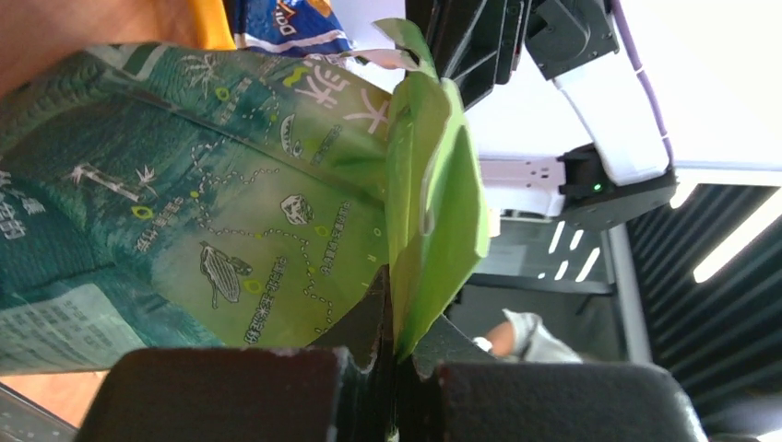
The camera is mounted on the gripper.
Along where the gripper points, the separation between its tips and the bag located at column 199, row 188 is 15 mm.
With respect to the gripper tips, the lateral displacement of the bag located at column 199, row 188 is 67 mm left.
